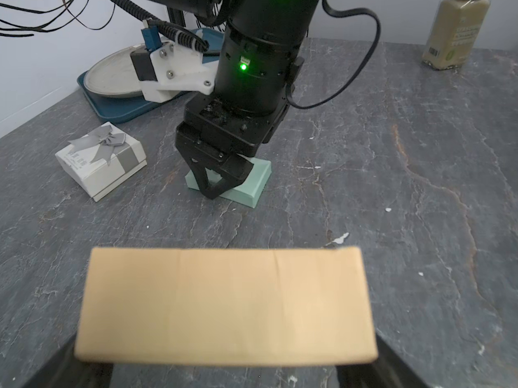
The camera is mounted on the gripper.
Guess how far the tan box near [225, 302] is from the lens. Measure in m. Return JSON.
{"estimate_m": 0.073}

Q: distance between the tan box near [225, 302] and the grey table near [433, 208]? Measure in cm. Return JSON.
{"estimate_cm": 25.9}

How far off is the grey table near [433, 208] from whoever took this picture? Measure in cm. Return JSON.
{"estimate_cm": 25.1}

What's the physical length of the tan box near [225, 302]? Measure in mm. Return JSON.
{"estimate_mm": 76}

